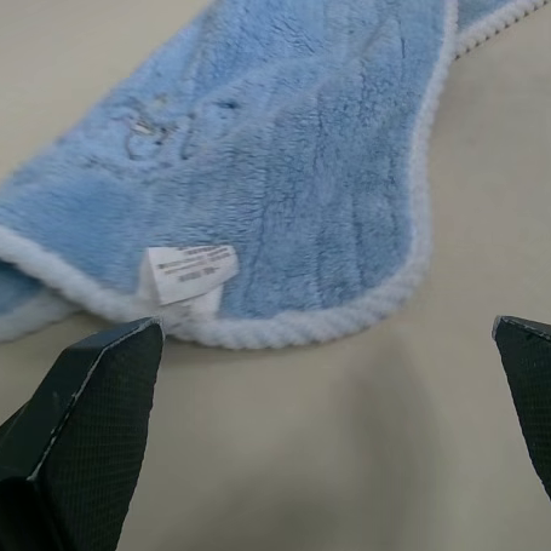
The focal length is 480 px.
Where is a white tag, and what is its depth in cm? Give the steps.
Pixel: (185, 273)
Opposite edges: (153, 279), (233, 277)
Apparent size = √((233 − 153)² + (279 − 277)²) = 80 px
Actual size ≈ 2.3 cm
Depth = focal length × actual size / apparent size = 480 × 2.3 / 80 = 13.8 cm
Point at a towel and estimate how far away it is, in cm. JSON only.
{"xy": [237, 196], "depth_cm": 15.5}
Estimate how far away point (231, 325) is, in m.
0.13
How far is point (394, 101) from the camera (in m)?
0.18
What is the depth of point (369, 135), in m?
0.17
